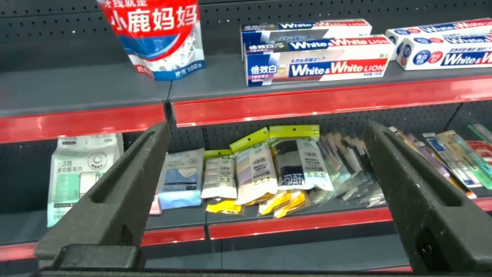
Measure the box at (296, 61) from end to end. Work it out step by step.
Actual size ≈ 22.0 cm
Endpoints: (245, 65), (389, 54)
Size in pixels = sqrt((389 - 245)^2 + (65 - 54)^2) = 144 px
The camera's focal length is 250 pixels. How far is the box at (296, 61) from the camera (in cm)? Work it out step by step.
Depth = focal length * actual size / size in pixels = 250 * 22.0 / 144 = 38.2 cm
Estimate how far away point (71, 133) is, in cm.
39.9
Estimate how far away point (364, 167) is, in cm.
75.8
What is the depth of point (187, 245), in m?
0.982
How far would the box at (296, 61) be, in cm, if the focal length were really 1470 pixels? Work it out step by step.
Depth = focal length * actual size / size in pixels = 1470 * 22.0 / 144 = 224.6 cm
